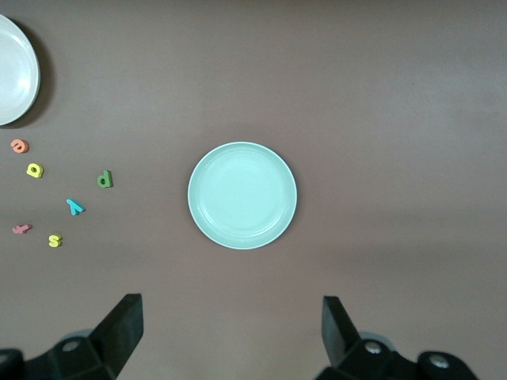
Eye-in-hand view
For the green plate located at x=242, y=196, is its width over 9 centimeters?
yes

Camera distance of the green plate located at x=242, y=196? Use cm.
57.4

